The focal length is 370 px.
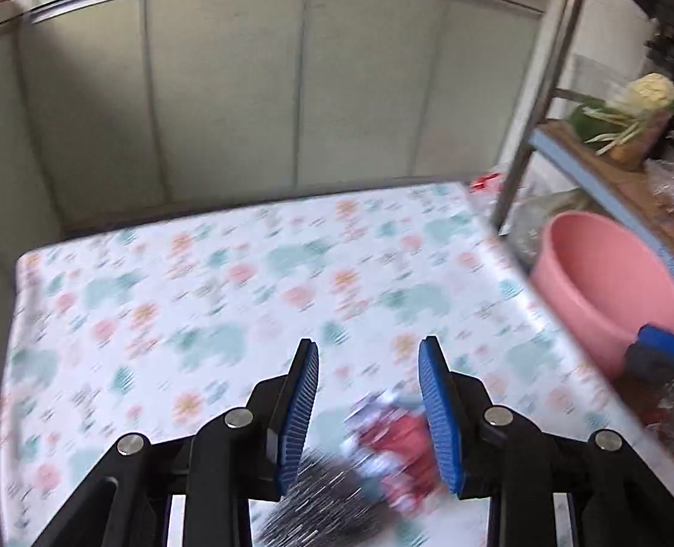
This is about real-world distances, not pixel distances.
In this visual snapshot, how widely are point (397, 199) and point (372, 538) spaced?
1.097 feet

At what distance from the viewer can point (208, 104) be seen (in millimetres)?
850

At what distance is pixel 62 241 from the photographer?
36.86 inches

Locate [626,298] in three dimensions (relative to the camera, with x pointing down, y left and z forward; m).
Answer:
(0.043, -0.427, 0.427)

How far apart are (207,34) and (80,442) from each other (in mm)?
870

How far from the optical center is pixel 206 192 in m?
1.044

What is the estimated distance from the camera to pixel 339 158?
3.605 feet

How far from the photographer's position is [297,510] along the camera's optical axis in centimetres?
17.8

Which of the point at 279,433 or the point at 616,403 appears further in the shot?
the point at 616,403

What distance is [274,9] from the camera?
0.714 metres

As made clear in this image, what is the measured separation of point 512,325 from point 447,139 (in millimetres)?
992

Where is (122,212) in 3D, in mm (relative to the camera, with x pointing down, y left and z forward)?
(-178, 664, 993)

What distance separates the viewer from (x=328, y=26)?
30.78 inches

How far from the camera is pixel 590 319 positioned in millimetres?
303

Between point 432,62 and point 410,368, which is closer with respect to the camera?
point 410,368

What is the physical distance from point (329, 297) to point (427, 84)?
0.916m

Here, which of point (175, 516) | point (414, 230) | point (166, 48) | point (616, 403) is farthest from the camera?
point (166, 48)

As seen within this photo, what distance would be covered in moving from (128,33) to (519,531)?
1005 mm

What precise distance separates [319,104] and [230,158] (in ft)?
0.959

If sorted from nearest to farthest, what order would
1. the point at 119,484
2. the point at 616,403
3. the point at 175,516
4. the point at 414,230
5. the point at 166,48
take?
the point at 119,484
the point at 175,516
the point at 616,403
the point at 414,230
the point at 166,48

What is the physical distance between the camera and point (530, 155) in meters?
0.649

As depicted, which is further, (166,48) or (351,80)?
(351,80)

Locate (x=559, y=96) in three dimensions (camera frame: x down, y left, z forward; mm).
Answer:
(-336, -416, 550)
